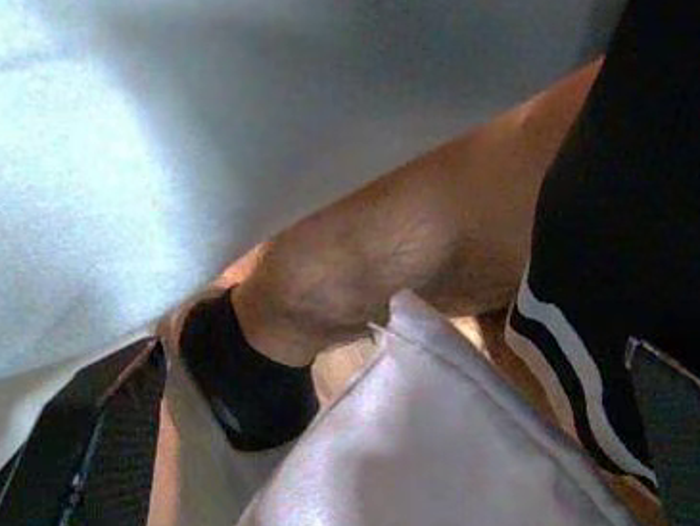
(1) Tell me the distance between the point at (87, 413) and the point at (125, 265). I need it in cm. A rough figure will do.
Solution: Around 4 centimetres.
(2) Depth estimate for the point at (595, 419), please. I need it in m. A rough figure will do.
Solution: 0.13 metres, roughly.
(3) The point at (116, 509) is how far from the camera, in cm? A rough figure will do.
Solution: The camera is 9 centimetres from the point at (116, 509).
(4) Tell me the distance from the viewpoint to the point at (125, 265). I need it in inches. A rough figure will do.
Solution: Its depth is about 5 inches.
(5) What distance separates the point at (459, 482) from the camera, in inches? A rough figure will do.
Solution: 5 inches.
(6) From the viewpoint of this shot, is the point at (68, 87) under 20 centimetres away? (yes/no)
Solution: Yes
